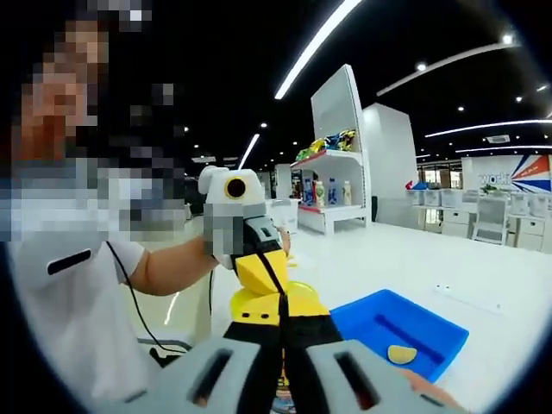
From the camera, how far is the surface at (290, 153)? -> Looks like 531.1 centimetres.
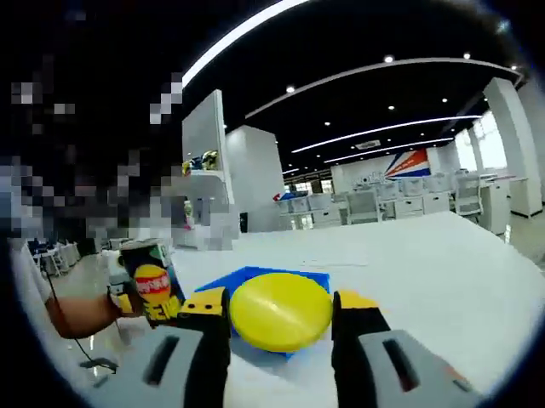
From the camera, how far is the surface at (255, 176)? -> Looks like 313.8 centimetres.
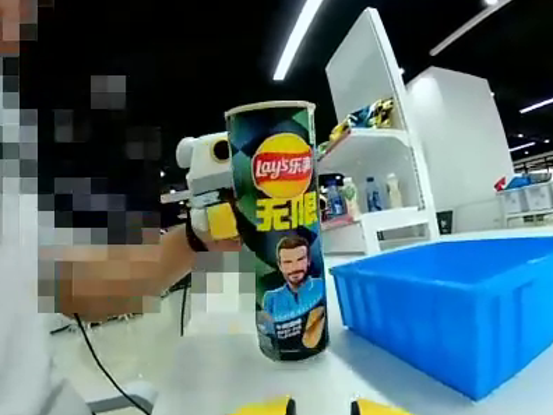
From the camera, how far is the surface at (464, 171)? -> Looks like 245.1 centimetres.
